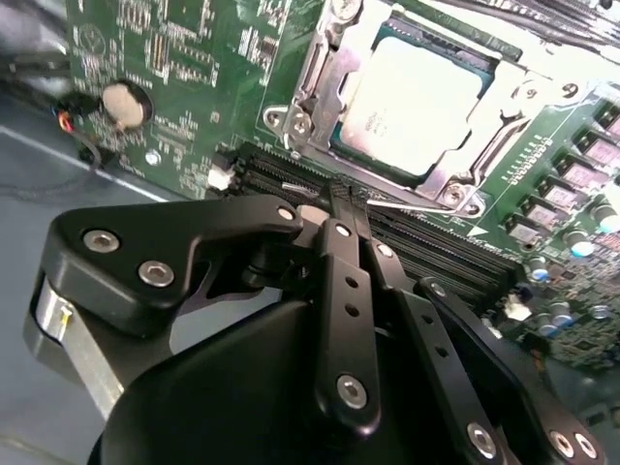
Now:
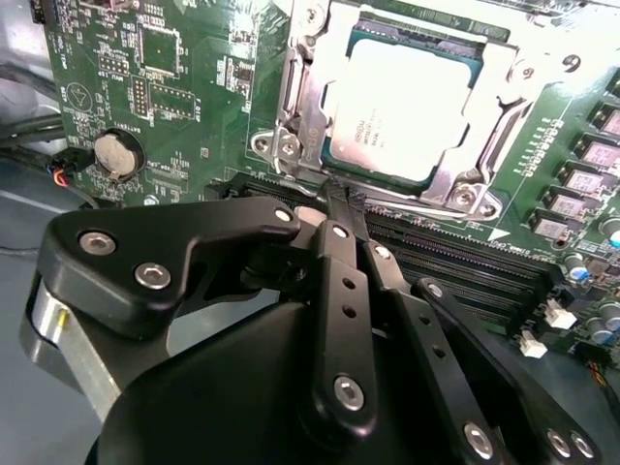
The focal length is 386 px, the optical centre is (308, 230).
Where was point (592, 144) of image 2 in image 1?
[573, 165]
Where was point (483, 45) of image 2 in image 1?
[497, 61]
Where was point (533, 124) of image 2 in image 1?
[526, 139]
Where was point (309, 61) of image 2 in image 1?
[335, 48]
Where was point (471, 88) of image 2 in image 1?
[479, 99]
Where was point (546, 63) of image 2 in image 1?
[548, 87]
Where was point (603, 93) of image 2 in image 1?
[590, 121]
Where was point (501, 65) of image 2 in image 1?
[510, 82]
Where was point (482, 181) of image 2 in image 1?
[473, 183]
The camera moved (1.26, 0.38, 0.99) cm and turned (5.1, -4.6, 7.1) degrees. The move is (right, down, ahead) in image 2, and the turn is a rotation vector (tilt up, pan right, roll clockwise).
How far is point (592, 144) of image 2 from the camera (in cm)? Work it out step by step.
Match in image 1: (573, 165)
Lens distortion: small
Without the rotation = (573, 165) rotated by (-5.1, 4.6, -7.1) degrees = (608, 161)
Disparity in y = 161 − 144 = 17 px
Pixels from centre = 161 − 230 = -69 px
Depth = (focal length × move down − pixels from centre × move ahead) ÷ disparity = (386 × 0.38 − (-69) × 0.99) ÷ 17 = (146.68 − (-68.31)) ÷ 17 = 214.99 ÷ 17 = 12.6 cm
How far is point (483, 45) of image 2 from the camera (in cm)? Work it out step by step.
Match in image 1: (497, 61)
Lens distortion: small
Without the rotation = (497, 61) rotated by (-5.1, 4.6, -7.1) degrees = (508, 71)
Disparity in y = 71 − 45 = 26 px
Pixels from centre = 71 − 230 = -159 px
Depth = (focal length × move down − pixels from centre × move ahead) ÷ disparity = (386 × 0.38 − (-159) × 0.99) ÷ 26 = (146.68 − (-157.41)) ÷ 26 = 304.09 ÷ 26 = 11.7 cm
